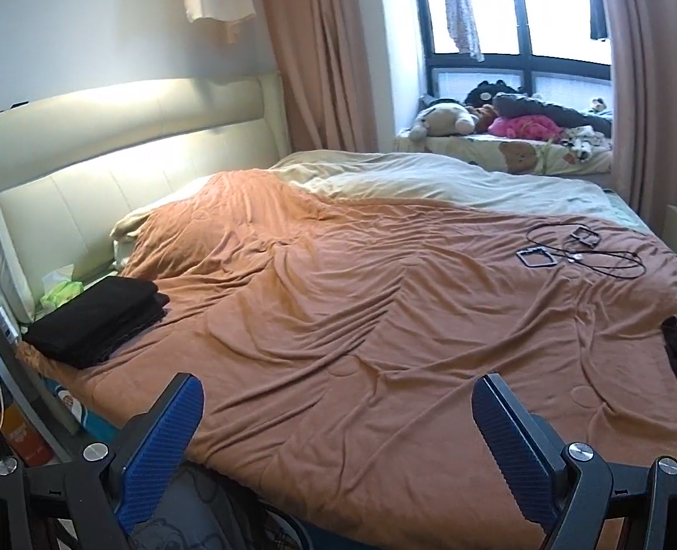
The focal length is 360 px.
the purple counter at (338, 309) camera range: Not visible.
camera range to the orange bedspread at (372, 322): 55 cm.
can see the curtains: Yes.
